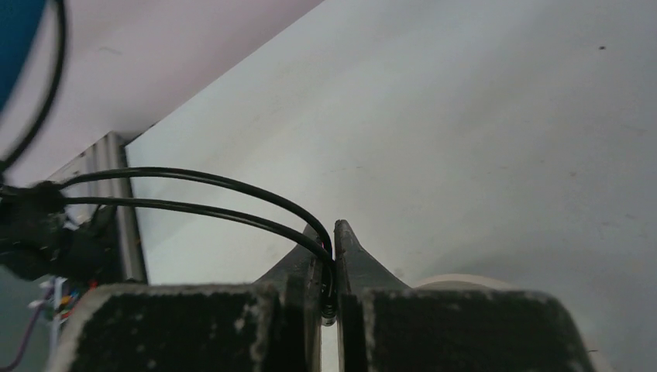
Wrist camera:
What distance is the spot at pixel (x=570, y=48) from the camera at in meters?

0.376

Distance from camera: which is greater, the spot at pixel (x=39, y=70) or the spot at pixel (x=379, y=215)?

spot at pixel (x=39, y=70)

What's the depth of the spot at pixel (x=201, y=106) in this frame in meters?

0.596

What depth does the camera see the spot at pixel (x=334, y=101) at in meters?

0.474

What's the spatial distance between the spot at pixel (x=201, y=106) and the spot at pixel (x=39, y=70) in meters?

0.266

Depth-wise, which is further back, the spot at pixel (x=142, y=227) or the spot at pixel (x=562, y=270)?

spot at pixel (x=142, y=227)

